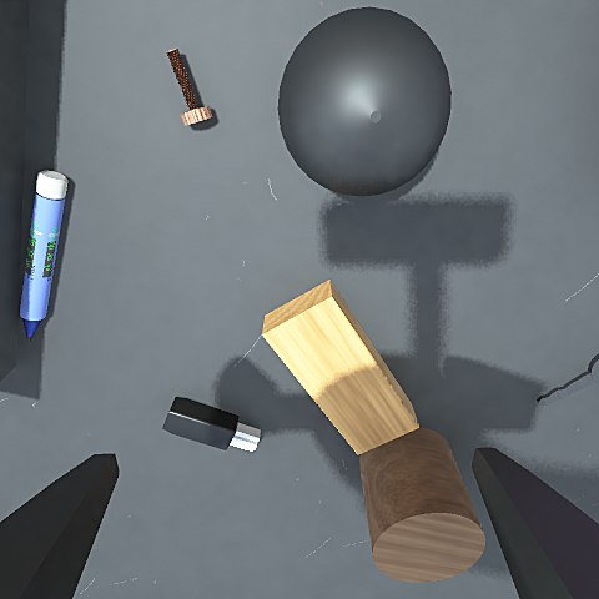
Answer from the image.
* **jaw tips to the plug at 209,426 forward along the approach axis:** 95 mm
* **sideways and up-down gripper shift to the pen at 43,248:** left 113 mm, up 30 mm
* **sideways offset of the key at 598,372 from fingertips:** right 168 mm
